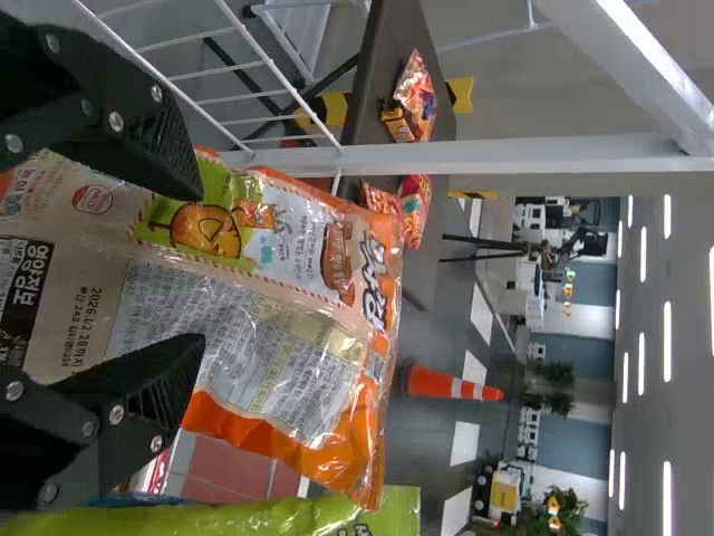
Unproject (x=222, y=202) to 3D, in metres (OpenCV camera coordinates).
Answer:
(-0.065, -0.030, 0.206)

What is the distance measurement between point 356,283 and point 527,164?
4.67 inches

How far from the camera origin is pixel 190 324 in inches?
7.47

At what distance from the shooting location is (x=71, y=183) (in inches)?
6.76

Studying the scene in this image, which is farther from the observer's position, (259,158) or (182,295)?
(259,158)

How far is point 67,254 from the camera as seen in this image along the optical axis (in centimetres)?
16.3

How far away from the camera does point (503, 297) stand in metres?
6.152

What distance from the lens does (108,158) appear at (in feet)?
0.424

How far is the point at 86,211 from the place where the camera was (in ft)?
0.551

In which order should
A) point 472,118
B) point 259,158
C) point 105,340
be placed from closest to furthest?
point 105,340 → point 259,158 → point 472,118

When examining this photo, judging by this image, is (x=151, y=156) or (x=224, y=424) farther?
(x=224, y=424)

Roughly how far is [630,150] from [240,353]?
0.216 m

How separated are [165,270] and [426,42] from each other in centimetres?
132.3

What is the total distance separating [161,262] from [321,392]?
90 mm

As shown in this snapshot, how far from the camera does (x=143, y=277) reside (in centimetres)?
17.5

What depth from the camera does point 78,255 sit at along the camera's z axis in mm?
164

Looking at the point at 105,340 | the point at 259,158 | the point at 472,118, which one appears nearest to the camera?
the point at 105,340

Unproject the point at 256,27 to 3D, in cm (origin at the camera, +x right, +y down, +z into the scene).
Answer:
(-48.2, -108.6, 198.6)

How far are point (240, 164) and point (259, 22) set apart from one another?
1.996 metres

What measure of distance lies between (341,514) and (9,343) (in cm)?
16.8

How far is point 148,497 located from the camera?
212 mm

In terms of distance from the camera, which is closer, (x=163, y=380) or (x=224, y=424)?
(x=163, y=380)

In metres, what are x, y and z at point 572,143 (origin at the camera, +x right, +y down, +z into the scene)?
(0.114, -0.066, 0.236)
